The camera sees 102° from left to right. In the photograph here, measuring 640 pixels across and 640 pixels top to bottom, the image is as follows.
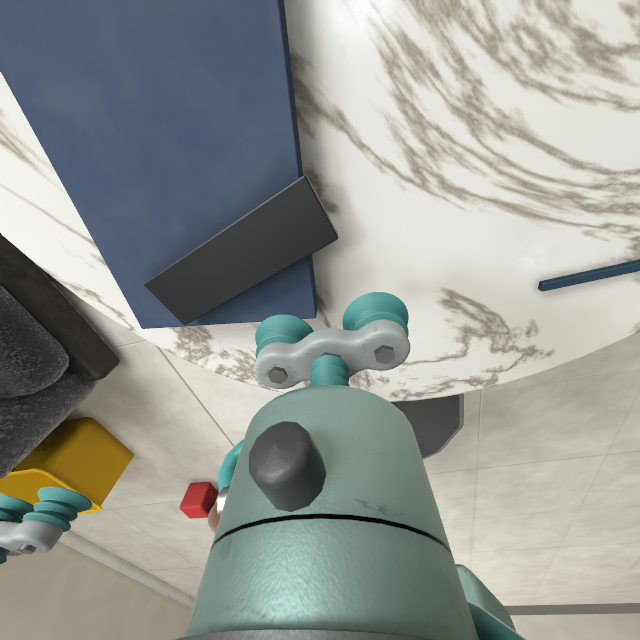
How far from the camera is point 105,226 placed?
0.834ft

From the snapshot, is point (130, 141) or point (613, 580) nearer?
point (130, 141)

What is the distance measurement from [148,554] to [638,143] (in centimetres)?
349.2

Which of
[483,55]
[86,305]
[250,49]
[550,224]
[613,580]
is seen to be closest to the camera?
[250,49]

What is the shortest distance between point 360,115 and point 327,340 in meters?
0.230

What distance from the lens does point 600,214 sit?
0.265 meters

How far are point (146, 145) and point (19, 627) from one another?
3.166 m

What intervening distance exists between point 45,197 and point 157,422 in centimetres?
126.8

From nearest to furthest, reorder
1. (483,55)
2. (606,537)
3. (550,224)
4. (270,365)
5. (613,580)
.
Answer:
(270,365), (483,55), (550,224), (606,537), (613,580)

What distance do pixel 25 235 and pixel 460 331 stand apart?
546 mm

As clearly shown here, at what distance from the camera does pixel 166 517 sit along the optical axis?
1.829m

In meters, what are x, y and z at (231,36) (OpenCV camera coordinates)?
(-0.063, -0.201, 0.181)

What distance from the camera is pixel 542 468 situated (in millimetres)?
1349

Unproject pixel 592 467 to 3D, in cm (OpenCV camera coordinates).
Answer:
(141.3, 76.5, 132.9)

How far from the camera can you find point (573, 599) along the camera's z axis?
8.247 ft

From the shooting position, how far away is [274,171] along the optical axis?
0.736 ft

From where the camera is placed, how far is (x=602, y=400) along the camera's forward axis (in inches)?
42.21

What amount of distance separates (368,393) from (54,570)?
3.243m

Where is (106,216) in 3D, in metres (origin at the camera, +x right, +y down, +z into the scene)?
(-0.208, -0.101, 0.249)

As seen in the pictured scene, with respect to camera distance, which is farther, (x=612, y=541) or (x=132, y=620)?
(x=132, y=620)

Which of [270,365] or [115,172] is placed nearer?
[270,365]

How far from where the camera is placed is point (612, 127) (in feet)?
0.748

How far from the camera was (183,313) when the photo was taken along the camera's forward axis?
284 mm
